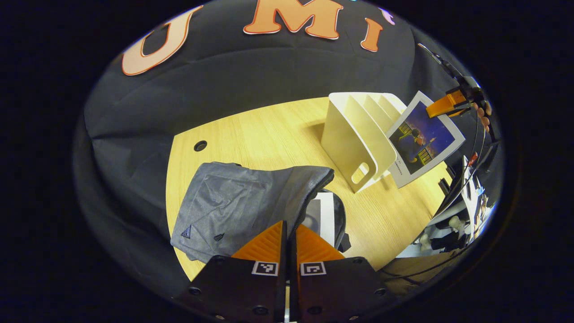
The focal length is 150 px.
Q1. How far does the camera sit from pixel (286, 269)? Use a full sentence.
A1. From the lens, pixel (286, 269) is about 6.7 cm away.

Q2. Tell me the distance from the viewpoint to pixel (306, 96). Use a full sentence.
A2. The estimated depth of pixel (306, 96) from the camera is 58.2 cm.

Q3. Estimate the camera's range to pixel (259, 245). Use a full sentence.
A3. Relative to the camera, pixel (259, 245) sits at a depth of 9.3 cm.

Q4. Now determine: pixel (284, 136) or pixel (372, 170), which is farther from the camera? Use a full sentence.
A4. Of pixel (284, 136) and pixel (372, 170), the one farther from the camera is pixel (284, 136).

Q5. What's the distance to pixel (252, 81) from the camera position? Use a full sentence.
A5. From the viewpoint of this photo, pixel (252, 81) is 42.5 cm away.

